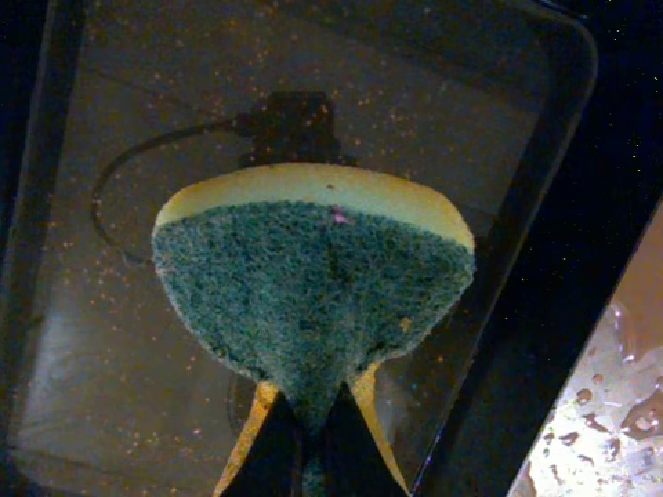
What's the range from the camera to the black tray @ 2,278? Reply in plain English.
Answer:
Its depth is about 5.8 inches.
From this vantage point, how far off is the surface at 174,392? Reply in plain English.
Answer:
Somewhere near 6.6 inches.
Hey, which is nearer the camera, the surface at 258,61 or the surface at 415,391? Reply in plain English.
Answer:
The surface at 258,61 is closest.
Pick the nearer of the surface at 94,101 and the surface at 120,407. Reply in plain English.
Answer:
The surface at 94,101.
